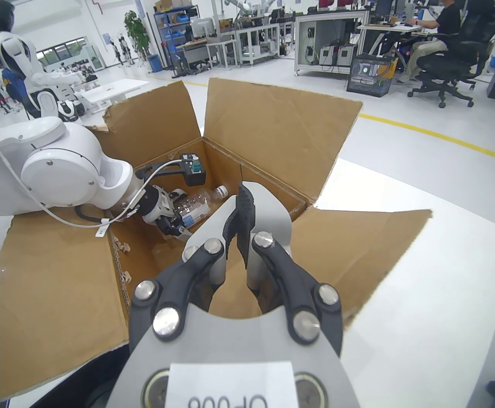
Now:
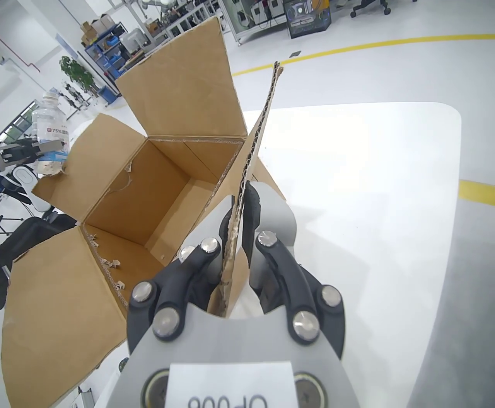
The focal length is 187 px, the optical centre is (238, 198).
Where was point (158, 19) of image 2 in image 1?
[232, 19]
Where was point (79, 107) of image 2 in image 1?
[122, 62]
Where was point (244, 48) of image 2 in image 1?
[299, 80]
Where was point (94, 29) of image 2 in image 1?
[171, 1]
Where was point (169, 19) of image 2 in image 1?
[242, 24]
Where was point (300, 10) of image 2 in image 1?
[365, 70]
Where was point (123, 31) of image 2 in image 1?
[196, 14]
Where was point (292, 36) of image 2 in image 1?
[348, 89]
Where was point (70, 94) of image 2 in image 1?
[120, 46]
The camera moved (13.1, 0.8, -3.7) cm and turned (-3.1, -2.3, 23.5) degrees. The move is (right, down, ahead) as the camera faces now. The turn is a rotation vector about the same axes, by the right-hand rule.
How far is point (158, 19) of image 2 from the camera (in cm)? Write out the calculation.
Match in image 1: (232, 19)
Lens distortion: too large to triangulate
Depth by eye ≈ 412.9 cm
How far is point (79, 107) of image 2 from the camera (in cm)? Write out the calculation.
Match in image 1: (122, 62)
Lens distortion: too large to triangulate
Depth by eye ≈ 521.6 cm
